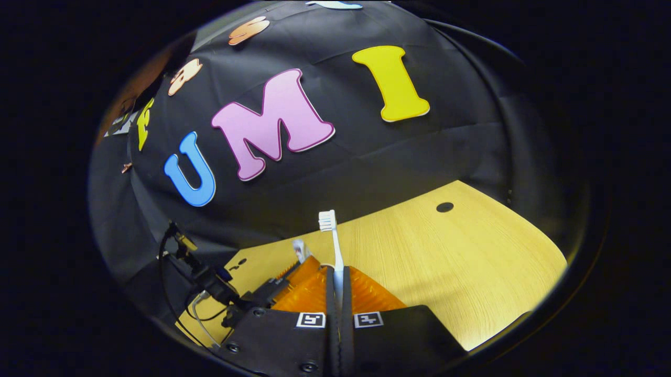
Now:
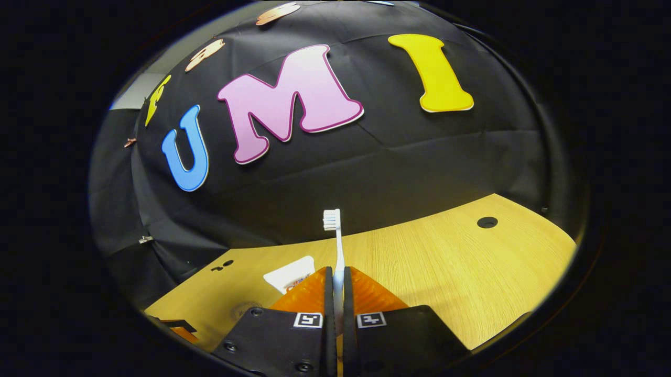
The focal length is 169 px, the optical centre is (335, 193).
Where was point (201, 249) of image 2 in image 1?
[215, 253]
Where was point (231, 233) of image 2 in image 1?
[240, 236]
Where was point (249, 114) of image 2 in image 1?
[244, 139]
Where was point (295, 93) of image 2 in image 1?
[279, 119]
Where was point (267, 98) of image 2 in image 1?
[257, 125]
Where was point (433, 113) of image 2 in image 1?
[393, 122]
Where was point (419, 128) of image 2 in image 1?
[382, 135]
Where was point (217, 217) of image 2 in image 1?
[227, 224]
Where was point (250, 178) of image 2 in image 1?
[253, 190]
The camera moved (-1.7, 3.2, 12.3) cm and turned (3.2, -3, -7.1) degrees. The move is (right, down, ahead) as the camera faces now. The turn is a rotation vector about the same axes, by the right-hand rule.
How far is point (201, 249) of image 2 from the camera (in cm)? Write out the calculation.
In image 1: (215, 253)
Lens distortion: too large to triangulate
Estimated depth ≈ 58.7 cm
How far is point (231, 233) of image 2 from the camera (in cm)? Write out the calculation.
In image 1: (240, 236)
Lens distortion: too large to triangulate
Estimated depth ≈ 56.4 cm
